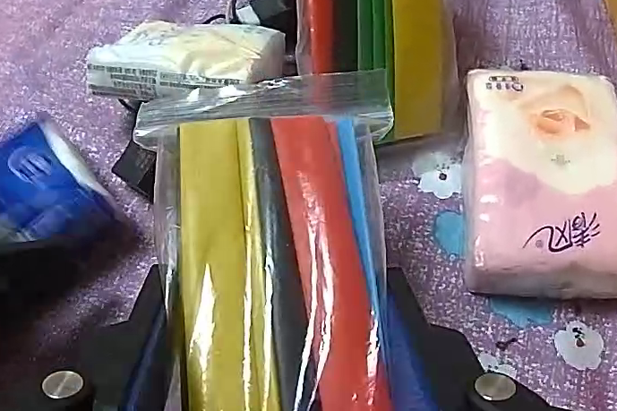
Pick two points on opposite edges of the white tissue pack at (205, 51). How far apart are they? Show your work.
Actual size ≈ 7.2 cm
Edges: (87, 70), (283, 39)
Size in the image = √((283 - 87)² + (70 - 39)²) = 198 px
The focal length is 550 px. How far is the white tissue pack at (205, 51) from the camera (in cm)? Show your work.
Distance = focal length · actual size / size in the image = 550 · 7.2 / 198 = 20.0 cm
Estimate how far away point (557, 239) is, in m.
0.135
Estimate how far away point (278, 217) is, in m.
0.117
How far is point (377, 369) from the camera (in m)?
0.097
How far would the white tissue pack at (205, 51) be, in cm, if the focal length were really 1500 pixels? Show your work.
Distance = focal length · actual size / size in the image = 1500 · 7.2 / 198 = 54.5 cm
